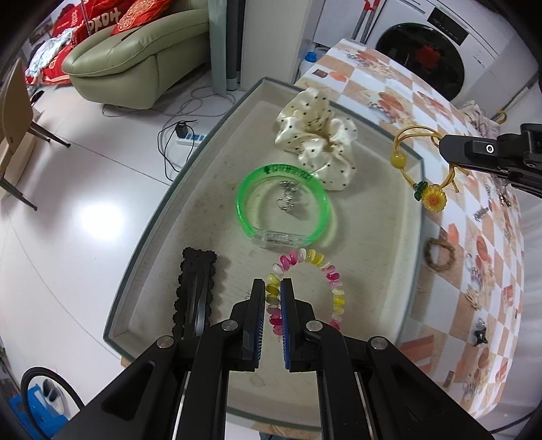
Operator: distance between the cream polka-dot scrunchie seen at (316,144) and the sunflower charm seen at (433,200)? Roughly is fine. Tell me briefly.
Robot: Looks like 0.11 meters.
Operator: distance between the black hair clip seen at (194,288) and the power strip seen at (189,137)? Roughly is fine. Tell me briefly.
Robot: Looks like 0.86 meters.
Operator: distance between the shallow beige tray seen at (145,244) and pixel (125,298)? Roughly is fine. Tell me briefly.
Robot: Looks like 0.04 meters.
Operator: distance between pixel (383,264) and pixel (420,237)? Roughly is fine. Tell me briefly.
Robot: Looks like 0.05 meters.
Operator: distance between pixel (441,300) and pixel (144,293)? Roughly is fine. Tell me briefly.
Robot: Looks like 0.31 meters.
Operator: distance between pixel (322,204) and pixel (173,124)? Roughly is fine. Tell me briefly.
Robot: Looks like 0.98 meters.
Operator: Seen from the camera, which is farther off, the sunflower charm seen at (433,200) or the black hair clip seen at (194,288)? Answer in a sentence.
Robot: I'd go with the black hair clip.
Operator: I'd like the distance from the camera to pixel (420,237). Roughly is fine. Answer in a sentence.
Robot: The depth is 0.16 meters.
